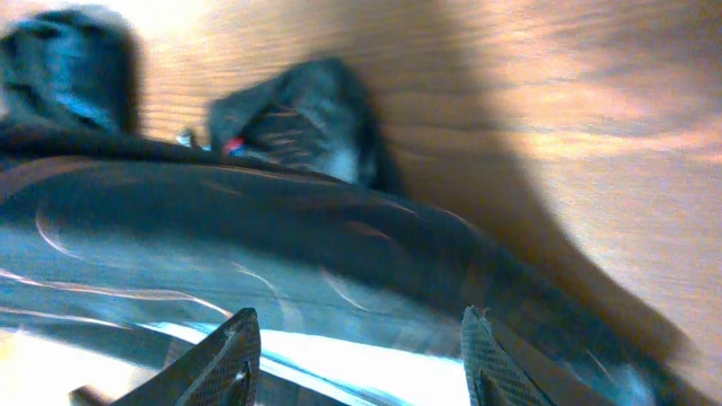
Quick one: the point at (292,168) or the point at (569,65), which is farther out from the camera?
the point at (292,168)

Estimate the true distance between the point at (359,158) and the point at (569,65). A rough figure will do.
15 cm

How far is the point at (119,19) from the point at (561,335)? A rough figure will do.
63 cm

